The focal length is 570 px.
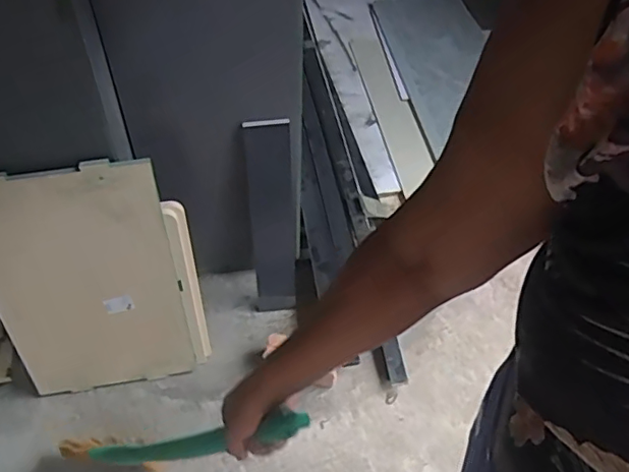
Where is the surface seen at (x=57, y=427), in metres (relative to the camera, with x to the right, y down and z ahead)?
(-0.553, 0.412, 1.181)

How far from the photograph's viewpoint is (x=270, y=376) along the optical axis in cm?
52.0

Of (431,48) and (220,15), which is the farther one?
(431,48)

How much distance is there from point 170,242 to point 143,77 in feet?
1.02

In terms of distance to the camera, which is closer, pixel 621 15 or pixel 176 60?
pixel 621 15

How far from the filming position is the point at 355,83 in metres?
1.90

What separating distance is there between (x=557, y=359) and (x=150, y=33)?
2.817ft

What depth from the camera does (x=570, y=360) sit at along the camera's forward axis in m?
0.26

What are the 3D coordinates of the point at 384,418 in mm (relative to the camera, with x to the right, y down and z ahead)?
(151, 403, 1260)

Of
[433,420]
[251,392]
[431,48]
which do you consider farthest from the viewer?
[431,48]

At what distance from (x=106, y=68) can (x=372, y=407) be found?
0.88m

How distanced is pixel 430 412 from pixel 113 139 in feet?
2.90

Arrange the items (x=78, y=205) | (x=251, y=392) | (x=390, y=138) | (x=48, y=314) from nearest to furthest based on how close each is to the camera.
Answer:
(x=251, y=392), (x=78, y=205), (x=48, y=314), (x=390, y=138)

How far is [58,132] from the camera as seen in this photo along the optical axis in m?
1.00

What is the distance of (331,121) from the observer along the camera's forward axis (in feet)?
5.52

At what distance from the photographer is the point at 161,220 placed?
3.467ft

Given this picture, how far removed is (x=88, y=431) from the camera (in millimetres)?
1188

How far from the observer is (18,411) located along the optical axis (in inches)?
46.65

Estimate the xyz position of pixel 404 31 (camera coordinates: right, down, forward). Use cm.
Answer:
(30.9, -71.4, 203.2)

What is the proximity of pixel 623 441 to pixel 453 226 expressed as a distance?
158 mm

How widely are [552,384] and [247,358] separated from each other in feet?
3.58

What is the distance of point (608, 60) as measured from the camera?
0.703ft

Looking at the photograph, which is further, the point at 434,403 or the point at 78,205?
the point at 434,403
